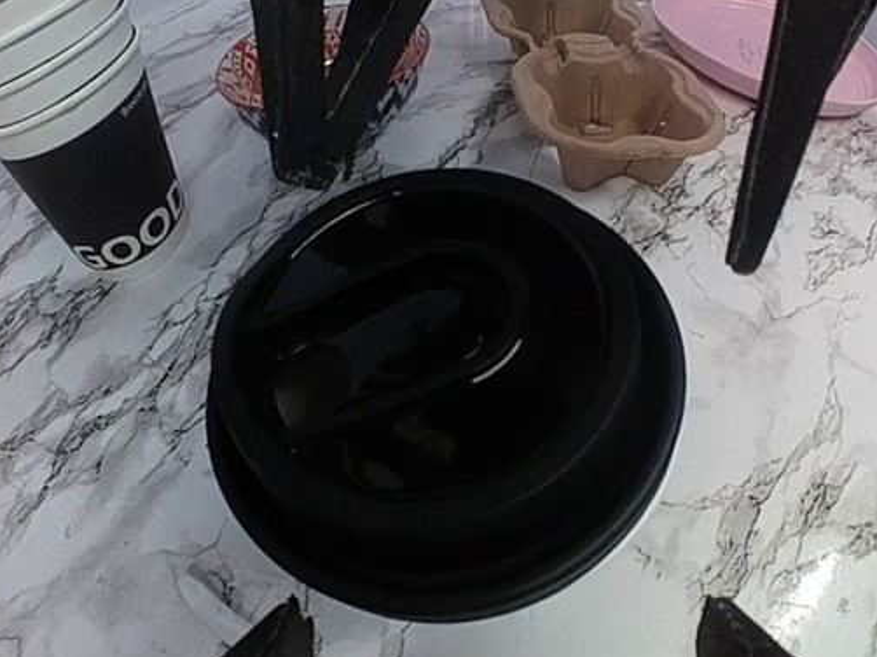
Prompt: From the camera's view, to sweep the cup away from the gripper, do you sweep to the left?
[A] no
[B] yes
Response: B

Prompt: If the black lid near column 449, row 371 is struck on the side facing toward the cup, which way does it get knocked from the camera's view, right or left?
[A] right
[B] left
Response: A

